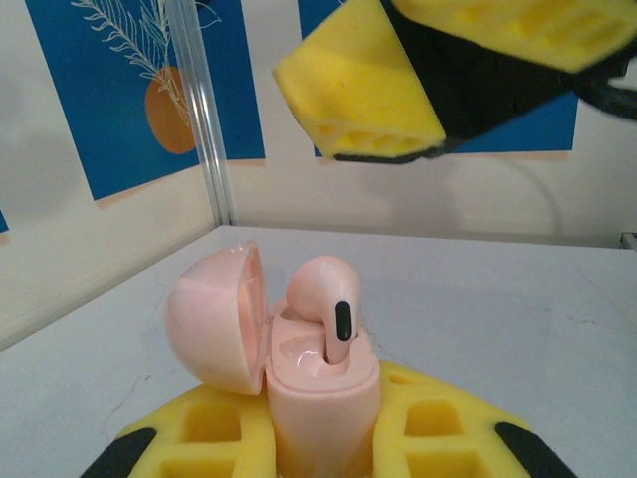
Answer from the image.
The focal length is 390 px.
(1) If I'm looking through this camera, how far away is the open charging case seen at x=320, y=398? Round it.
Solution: Depth: 6 centimetres.
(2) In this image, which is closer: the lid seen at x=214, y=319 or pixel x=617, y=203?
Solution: the lid seen at x=214, y=319
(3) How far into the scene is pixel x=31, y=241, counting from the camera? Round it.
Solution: 53 centimetres.
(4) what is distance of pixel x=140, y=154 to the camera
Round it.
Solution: It's roughly 68 centimetres from the lens.
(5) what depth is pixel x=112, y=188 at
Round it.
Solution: Pixel x=112, y=188 sits about 63 centimetres away.
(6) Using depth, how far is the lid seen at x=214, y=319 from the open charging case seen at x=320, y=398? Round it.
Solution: 2 centimetres
